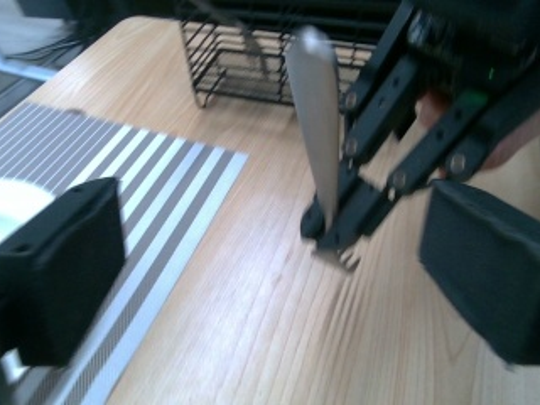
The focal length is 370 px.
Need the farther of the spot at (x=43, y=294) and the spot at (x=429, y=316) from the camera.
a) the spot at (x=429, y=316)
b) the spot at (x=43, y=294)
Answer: a)
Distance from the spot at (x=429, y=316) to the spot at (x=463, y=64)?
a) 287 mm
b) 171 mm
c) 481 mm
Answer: b)
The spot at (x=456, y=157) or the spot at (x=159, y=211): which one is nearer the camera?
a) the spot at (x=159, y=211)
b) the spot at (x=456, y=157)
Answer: b)
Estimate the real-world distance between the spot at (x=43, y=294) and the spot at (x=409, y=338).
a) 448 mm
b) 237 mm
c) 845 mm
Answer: b)
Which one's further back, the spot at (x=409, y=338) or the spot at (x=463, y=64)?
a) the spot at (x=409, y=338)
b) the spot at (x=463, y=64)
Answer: a)
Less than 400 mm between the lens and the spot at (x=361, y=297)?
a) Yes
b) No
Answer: a)
